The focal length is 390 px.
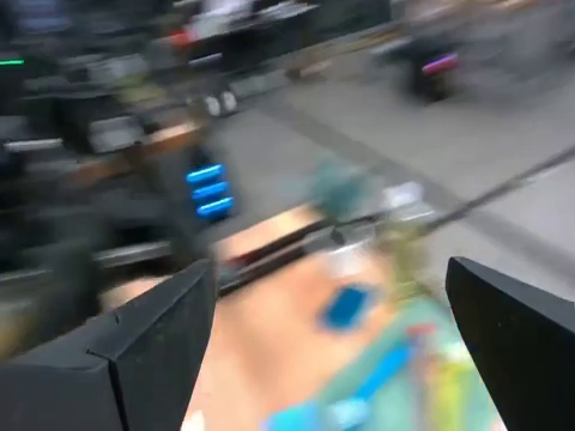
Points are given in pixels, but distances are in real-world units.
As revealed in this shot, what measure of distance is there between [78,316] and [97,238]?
1.64 inches

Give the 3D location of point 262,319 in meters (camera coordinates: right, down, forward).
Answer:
(-0.046, 0.199, 0.754)

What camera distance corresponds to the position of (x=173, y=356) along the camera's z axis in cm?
7.8

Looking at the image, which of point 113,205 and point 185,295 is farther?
point 113,205

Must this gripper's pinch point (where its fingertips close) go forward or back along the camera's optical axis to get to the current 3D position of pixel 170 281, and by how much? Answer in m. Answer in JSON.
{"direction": "back", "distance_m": 0.019}

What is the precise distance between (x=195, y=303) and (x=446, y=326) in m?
0.64

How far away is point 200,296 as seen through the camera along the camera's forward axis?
9.2cm

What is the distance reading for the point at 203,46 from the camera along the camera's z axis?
4.13 m

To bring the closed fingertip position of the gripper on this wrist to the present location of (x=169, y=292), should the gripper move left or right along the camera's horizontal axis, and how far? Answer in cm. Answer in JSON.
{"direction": "left", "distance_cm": 4.0}

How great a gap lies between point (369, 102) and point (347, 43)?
1648mm

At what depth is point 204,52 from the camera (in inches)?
164.07

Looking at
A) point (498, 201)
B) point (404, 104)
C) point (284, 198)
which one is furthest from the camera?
point (404, 104)

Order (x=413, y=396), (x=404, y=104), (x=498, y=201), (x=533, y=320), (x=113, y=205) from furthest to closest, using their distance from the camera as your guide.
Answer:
(x=404, y=104) → (x=498, y=201) → (x=413, y=396) → (x=113, y=205) → (x=533, y=320)

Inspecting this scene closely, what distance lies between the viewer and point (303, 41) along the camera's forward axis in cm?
477.1

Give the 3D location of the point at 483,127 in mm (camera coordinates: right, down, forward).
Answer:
(1554, -698, 2997)

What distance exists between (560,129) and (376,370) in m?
2.95

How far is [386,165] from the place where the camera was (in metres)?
2.82

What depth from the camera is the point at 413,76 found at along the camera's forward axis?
354.2 cm

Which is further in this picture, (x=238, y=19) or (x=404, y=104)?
(x=238, y=19)

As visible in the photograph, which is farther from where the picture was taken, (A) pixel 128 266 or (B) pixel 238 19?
(B) pixel 238 19

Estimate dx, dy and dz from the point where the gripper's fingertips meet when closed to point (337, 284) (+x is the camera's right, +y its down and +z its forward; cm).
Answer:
(8.6, 12.2, 68.0)

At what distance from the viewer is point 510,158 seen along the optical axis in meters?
2.56

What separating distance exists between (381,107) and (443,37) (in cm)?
79.2

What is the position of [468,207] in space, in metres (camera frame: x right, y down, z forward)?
(1.066, -0.046, 2.232)

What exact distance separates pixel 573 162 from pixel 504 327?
2953 millimetres

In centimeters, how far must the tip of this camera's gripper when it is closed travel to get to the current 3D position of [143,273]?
17.2

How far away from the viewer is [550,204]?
211.8 cm
